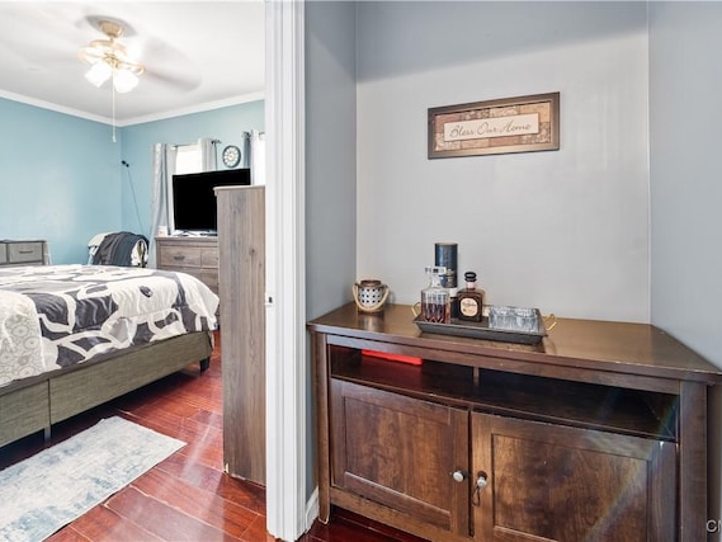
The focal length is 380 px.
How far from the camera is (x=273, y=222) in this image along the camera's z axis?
1.29 m

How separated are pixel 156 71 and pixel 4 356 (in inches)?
116

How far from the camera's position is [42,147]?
14.3ft

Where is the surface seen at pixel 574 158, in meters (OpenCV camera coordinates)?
(0.81, -0.43, 1.46)

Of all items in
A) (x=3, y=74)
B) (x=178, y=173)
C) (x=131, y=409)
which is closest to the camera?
(x=131, y=409)

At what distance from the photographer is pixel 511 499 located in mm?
1117

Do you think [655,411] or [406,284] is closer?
[655,411]

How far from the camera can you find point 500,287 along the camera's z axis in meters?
1.59

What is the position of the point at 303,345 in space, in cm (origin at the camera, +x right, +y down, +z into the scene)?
(-21, 27, 135)

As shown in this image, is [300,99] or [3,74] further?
[3,74]

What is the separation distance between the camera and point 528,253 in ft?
5.05

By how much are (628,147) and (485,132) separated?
0.50 meters

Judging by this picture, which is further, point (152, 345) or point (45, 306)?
point (152, 345)

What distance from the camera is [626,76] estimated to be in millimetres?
1387

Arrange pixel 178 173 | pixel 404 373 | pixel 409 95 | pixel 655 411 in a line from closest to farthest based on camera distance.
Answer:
pixel 655 411
pixel 404 373
pixel 409 95
pixel 178 173

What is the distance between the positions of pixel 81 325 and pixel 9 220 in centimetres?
332

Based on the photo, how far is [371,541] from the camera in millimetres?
1340

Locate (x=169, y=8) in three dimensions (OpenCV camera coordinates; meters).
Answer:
(-1.28, -1.76, 2.51)

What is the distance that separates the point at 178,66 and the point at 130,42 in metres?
0.49

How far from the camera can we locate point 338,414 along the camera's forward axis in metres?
1.35

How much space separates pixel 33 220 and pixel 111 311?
332 cm

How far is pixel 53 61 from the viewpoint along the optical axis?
10.9 feet

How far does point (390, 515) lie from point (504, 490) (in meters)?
0.40
